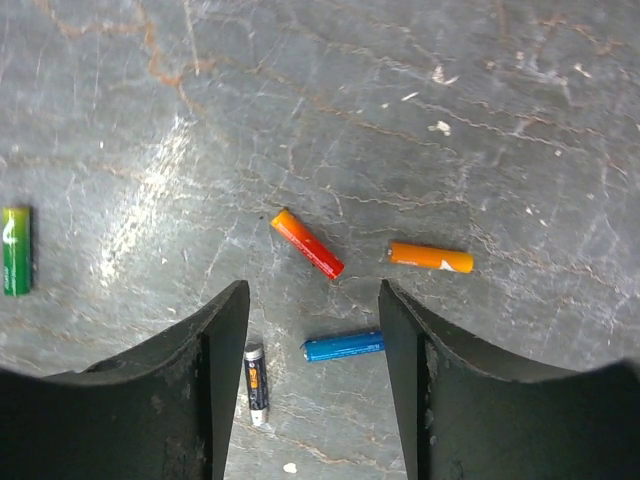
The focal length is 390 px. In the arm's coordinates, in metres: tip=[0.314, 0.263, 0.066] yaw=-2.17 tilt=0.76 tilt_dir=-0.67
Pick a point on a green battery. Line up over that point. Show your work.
Green battery: at (16, 219)
Spot straight below the gripper: (305, 263)
Gap right in the image: about -0.136 m
Gap up in the image: about 0.025 m
Image right, in the arm's axes = (cos(yaw), sin(yaw)) = (cos(-2.17), sin(-2.17)) = (-0.564, -0.826)
Image up, in the arm's axes = (-sin(yaw), cos(yaw)) = (0.826, -0.564)
Move = gap right * image right + gap up * image up = -0.136 * (-0.564, -0.826) + 0.025 * (0.826, -0.564) = (0.097, 0.098) m
Goal = tip + move = (0.314, 0.263) + (0.097, 0.098) = (0.411, 0.361) m
Length of the move = sqrt(0.097^2 + 0.098^2) = 0.138 m
Lined up before moving (within 0.02 m)? 0.138 >= 0.02, so no
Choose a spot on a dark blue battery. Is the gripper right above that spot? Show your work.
Dark blue battery: at (338, 347)
Spot straight below the gripper: (305, 263)
Gap right in the image: about 0.016 m
Gap up in the image: about -0.043 m
Image right, in the arm's axes = (cos(yaw), sin(yaw)) = (cos(-2.17), sin(-2.17)) = (-0.564, -0.826)
Image up, in the arm's axes = (-sin(yaw), cos(yaw)) = (0.826, -0.564)
Move = gap right * image right + gap up * image up = 0.016 * (-0.564, -0.826) + (-0.043) * (0.826, -0.564) = (-0.045, 0.011) m
Goal = tip + move = (0.314, 0.263) + (-0.045, 0.011) = (0.269, 0.274) m
Length of the move = sqrt((-0.045)^2 + 0.011^2) = 0.046 m
Lined up (within 0.02 m)? 0.046 >= 0.02, so no
